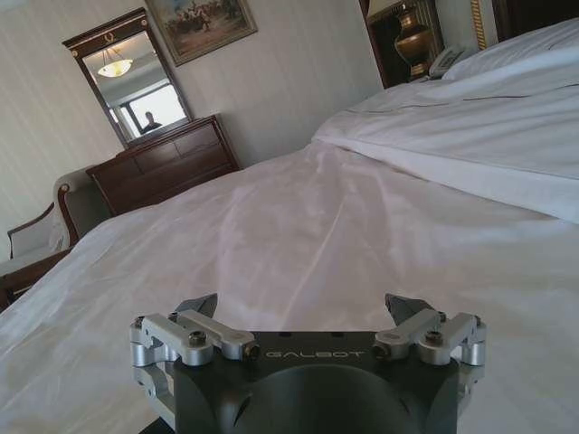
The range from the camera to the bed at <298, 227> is 0.65 m.
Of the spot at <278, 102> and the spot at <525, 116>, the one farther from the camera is the spot at <278, 102>.
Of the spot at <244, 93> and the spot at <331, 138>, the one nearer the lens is the spot at <331, 138>.
